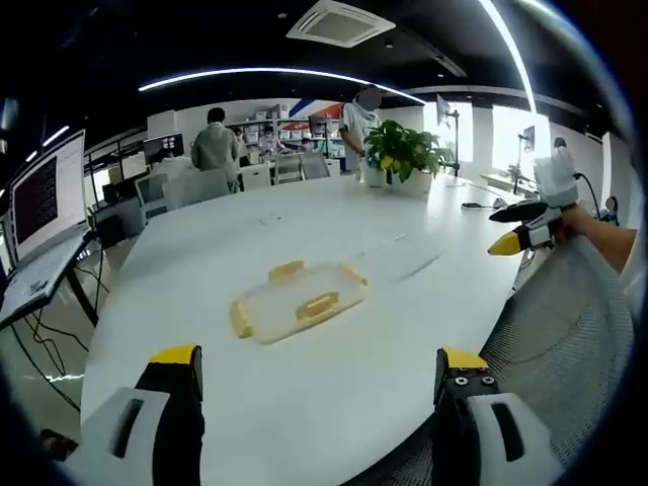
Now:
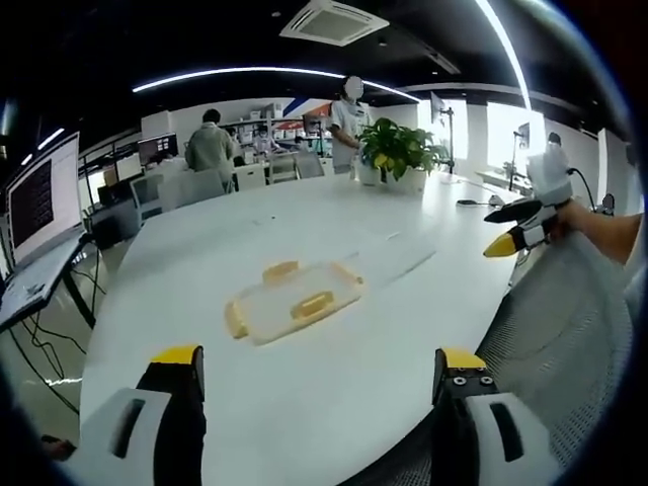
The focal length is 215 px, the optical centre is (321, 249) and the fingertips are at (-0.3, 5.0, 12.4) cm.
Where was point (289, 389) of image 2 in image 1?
[293, 389]
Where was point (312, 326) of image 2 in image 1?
[317, 327]
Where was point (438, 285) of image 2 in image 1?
[443, 287]
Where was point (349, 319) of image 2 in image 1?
[354, 320]
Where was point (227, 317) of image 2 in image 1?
[232, 316]
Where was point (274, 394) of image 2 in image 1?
[279, 394]
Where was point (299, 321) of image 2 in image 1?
[304, 321]
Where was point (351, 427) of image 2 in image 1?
[355, 429]
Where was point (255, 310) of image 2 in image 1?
[260, 310]
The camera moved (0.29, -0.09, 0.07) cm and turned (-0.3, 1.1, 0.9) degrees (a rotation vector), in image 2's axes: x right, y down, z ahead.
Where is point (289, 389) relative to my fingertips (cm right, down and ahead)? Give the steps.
In image 1: (293, 389)
Lens distortion: too large to triangulate
Depth by eye: about 17.9 cm
Right of the camera: about -3.3 cm
Down from the camera: about 13.9 cm
From the fingertips = (right, down, depth) - fingertips = (-3.3, 13.9, 17.9) - (-0.3, 5.0, 12.4) = (-3.0, 8.9, 5.5) cm
Between the fingers? no
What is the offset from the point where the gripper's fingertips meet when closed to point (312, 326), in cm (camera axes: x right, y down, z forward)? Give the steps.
In image 1: (317, 327)
Lens distortion: small
Corrected for the turn = (317, 327) rotated by (0.3, -1.1, -0.9) degrees = (314, 326)
Shift in x = 314 - 312 = 2 px, too small to triangulate
Depth by eye: about 25.8 cm
Right of the camera: about -1.2 cm
Down from the camera: about 9.7 cm
From the fingertips = (right, down, depth) - fingertips = (-1.2, 9.7, 25.8) - (-0.3, 5.0, 12.4) = (-0.9, 4.7, 13.4) cm
Between the fingers? no
